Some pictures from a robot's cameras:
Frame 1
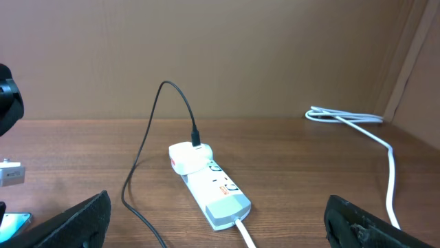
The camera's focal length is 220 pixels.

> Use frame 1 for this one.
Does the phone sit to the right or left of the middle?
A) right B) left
B
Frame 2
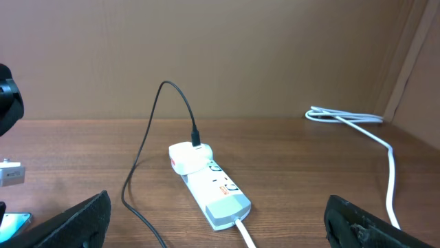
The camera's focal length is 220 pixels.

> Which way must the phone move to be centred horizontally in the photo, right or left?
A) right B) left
A
